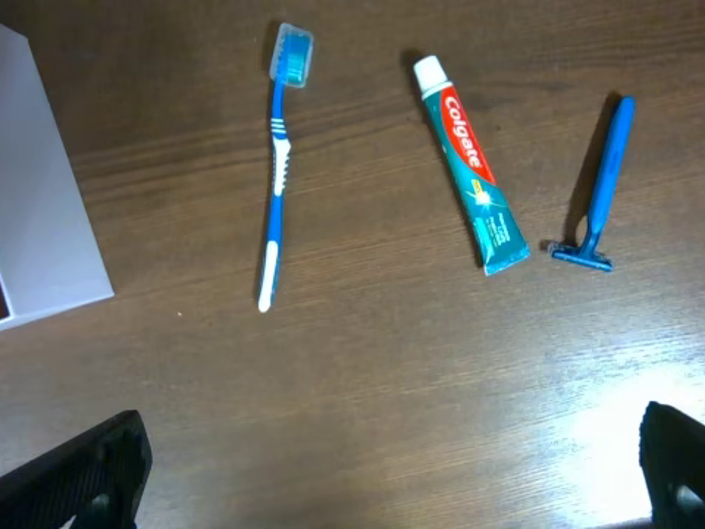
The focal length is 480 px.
depth order the point at x=33, y=506 vs the point at x=234, y=121 - farther = The point at x=234, y=121
depth at the point at x=307, y=463 = 13.7 inches
the point at x=488, y=58 observed depth = 12.5 inches
distance camera to the point at x=171, y=476 = 14.1 inches
the point at x=552, y=373 depth (from camera) = 12.9 inches
the point at x=552, y=373 to the point at x=307, y=463 straight line = 7.3 inches
the point at x=472, y=404 camera depth = 13.1 inches
